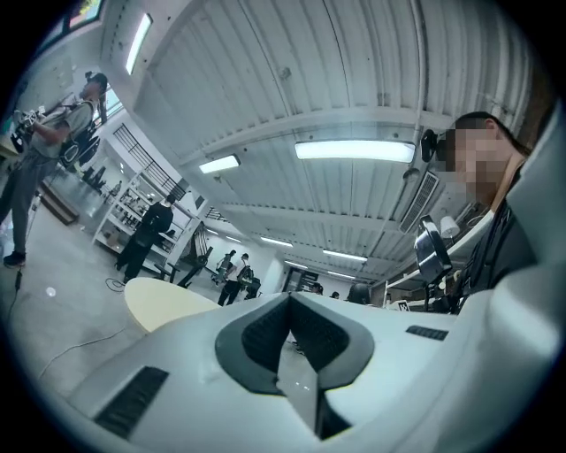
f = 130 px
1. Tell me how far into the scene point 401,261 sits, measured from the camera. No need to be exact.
roughly 131 in
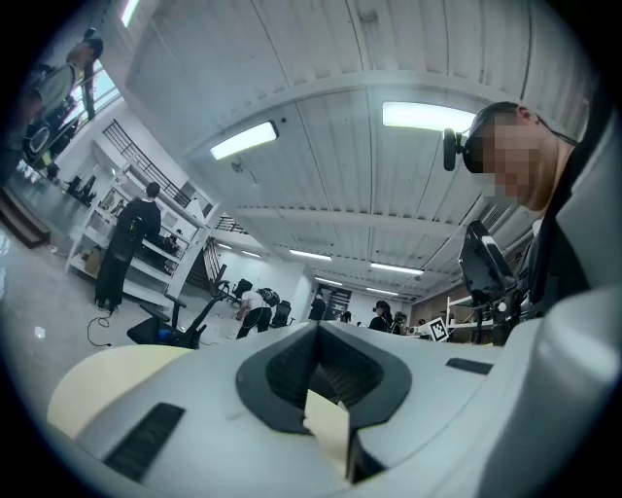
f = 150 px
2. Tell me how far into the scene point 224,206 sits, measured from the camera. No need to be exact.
roughly 134 in
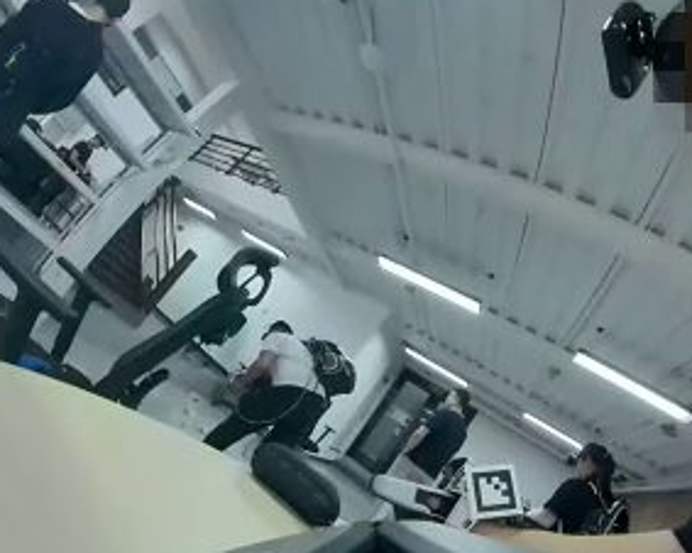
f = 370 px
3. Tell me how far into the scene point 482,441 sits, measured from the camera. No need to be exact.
roughly 214 in
